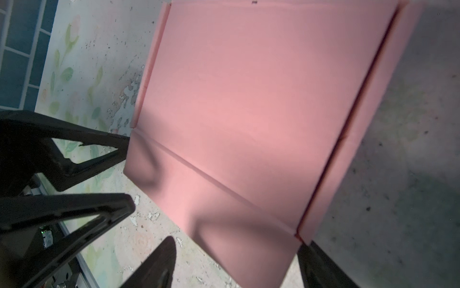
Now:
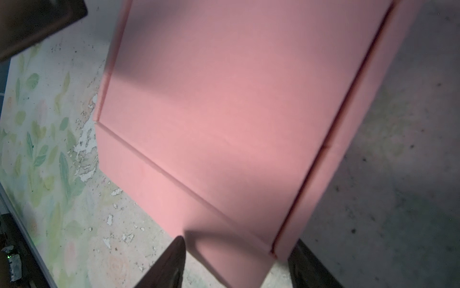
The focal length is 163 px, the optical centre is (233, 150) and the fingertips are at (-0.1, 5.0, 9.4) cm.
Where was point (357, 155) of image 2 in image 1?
[374, 140]
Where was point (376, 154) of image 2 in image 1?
[391, 139]
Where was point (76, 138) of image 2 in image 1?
[107, 126]
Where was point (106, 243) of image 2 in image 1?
[133, 221]
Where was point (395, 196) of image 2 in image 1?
[409, 177]
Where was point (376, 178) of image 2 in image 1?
[391, 161]
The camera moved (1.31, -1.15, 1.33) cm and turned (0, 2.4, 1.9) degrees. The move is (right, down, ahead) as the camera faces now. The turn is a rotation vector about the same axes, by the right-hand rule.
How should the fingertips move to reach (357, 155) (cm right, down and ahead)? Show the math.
Same point in image 1: (374, 140)
Lens distortion: small
With the camera's turn undone = (374, 140) rotated by (0, -2.4, -1.9) degrees = (362, 136)
Parallax in y = 136 - 155 = -19 px
Pixels from centre = 136 - 150 = -14 px
Depth = (focal length * move down - pixels from centre * move ahead) / parallax = (163 * (-1.15) - (-14) * 1.33) / (-19) = (-187.45 - (-18.62)) / (-19) = -168.83 / (-19) = 8.9 cm
Right of the camera = (x - centre x) * depth / focal length = (357 - 233) * 8.9 / 163 = 6.8 cm
Down from the camera = (y - centre y) * depth / focal length = (155 - 150) * 8.9 / 163 = 0.3 cm
Offset = (right, down, depth) - fingertips = (6.8, 0.3, 8.9) - (-0.1, 5.0, 9.4) = (6.9, -4.7, -0.5) cm
Between the fingers? no
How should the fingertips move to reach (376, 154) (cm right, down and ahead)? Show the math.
Same point in image 1: (391, 139)
Lens distortion: small
With the camera's turn undone = (391, 139) rotated by (0, -2.4, -1.9) degrees = (378, 134)
Parallax in y = 134 - 154 = -20 px
Pixels from centre = 134 - 150 = -16 px
Depth = (focal length * move down - pixels from centre * move ahead) / parallax = (163 * (-1.15) - (-16) * 1.33) / (-20) = (-187.45 - (-21.28)) / (-20) = -166.17 / (-20) = 8.3 cm
Right of the camera = (x - centre x) * depth / focal length = (376 - 233) * 8.3 / 163 = 7.3 cm
Down from the camera = (y - centre y) * depth / focal length = (154 - 150) * 8.3 / 163 = 0.2 cm
Offset = (right, down, depth) - fingertips = (7.3, 0.2, 8.3) - (-0.1, 5.0, 9.4) = (7.4, -4.8, -1.1) cm
Between the fingers? no
